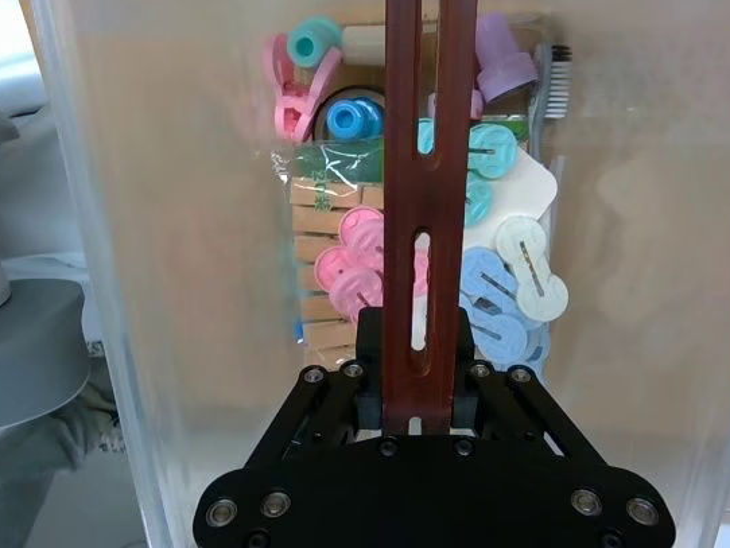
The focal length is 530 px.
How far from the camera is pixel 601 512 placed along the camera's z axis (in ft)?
0.349

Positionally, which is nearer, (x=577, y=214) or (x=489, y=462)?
(x=489, y=462)

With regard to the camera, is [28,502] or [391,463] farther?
[28,502]

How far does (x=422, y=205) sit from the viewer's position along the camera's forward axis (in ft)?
0.427

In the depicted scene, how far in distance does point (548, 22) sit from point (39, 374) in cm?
41.7

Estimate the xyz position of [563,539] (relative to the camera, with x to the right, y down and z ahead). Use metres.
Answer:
(0.039, 0.052, 0.102)

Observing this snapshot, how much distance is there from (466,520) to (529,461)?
0.022 m

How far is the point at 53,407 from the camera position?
1.382 feet

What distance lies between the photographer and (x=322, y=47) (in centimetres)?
24.2

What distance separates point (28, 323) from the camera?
0.408 m

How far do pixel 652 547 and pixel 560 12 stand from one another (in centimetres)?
22.4

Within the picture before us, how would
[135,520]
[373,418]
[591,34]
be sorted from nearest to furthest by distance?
[373,418]
[591,34]
[135,520]

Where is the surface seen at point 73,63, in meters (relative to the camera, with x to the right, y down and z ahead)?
(-0.088, -0.063, 0.159)

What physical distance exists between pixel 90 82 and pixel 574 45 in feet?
0.671

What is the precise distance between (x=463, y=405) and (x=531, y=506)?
44 millimetres

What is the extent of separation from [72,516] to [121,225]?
144.4cm

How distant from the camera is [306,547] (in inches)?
4.03

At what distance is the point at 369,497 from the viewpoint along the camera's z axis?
11.1cm

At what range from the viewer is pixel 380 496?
0.366 ft

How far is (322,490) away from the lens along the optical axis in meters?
0.114

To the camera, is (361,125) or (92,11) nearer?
(92,11)

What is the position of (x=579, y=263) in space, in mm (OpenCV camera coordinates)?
(121, -6, 296)

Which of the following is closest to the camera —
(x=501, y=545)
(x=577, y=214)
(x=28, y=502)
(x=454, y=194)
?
(x=501, y=545)
